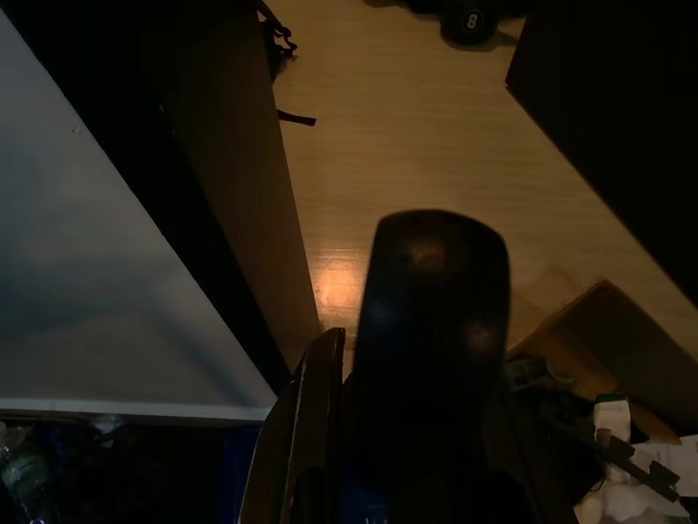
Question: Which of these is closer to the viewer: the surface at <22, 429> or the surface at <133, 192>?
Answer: The surface at <133, 192>

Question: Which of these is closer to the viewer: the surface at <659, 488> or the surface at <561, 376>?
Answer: The surface at <659, 488>

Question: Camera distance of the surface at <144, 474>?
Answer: 58.4 centimetres

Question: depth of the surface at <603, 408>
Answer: 60.1 centimetres

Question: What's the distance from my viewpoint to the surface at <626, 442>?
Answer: 56.1 centimetres

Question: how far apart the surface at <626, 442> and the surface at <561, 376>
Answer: 12.1 centimetres

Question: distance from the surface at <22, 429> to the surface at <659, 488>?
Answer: 82.8 centimetres

